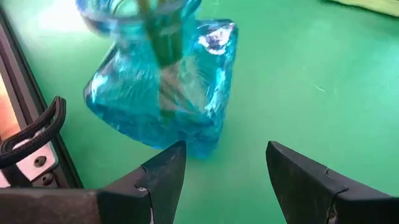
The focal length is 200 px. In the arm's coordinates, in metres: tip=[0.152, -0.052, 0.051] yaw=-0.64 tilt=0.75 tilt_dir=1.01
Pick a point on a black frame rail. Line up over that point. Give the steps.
Black frame rail: at (25, 93)
Spot straight below the gripper: (219, 167)
Gap right in the image ≈ -0.202 m
Gap up in the image ≈ 0.077 m
Image right, in the arm's axes = (cos(yaw), sin(yaw)) = (cos(-0.64), sin(-0.64)) = (0.802, -0.597)
Image up, in the arm's axes = (-sin(yaw), cos(yaw)) = (0.597, 0.802)
Move = gap right * image right + gap up * image up = -0.202 * (0.802, -0.597) + 0.077 * (0.597, 0.802) = (-0.116, 0.182) m
Target = tip + move = (0.152, -0.052) + (-0.116, 0.182) = (0.036, 0.130) m
Distance to move = sqrt((-0.116)^2 + 0.182^2) = 0.216 m
Lined up before the move (within 0.02 m)? 0.216 >= 0.02, so no
